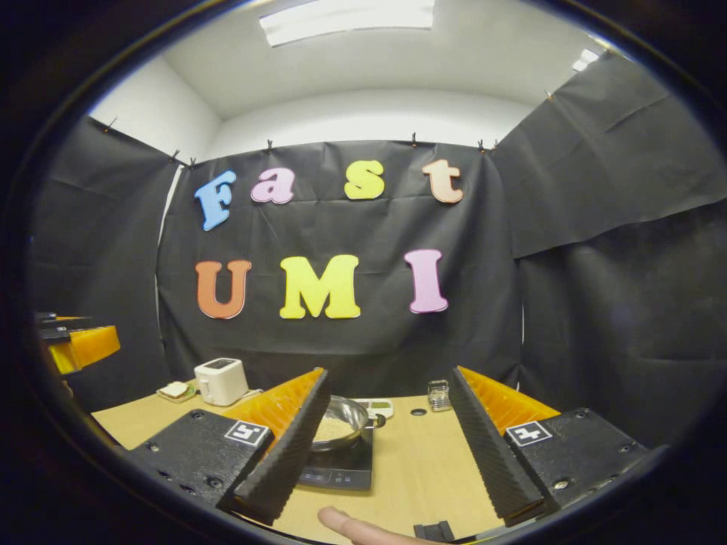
> Tell me how far into the scene the spot at pixel <473, 203> sits, measured from the camera. (in m)
about 1.058 metres
> Distance between the spot at pixel <472, 302> and the spot at pixel <361, 325> please
(in m)
about 0.494 metres
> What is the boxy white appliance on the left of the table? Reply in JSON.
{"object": "toaster"}
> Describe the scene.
A fisheye view shows a light wooden table in front of black cloth hung on the walls, with colourful letters fixed to the cloth. On the table are a white toaster, a pan on a dark cooktop and a few other small items. Two black and orange gripper jaws reach in from the bottom, and a finger is visible between them.
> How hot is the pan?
I can't tell the pan's temperature from a photo.
> How much distance separates the camera from the spot at pixel <501, 298>, in m?
about 0.946 metres
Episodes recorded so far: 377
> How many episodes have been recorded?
So far, 377 episodes have been recorded.
> depth from camera for the white toaster @ <220, 380>
(in m)
about 0.680 metres
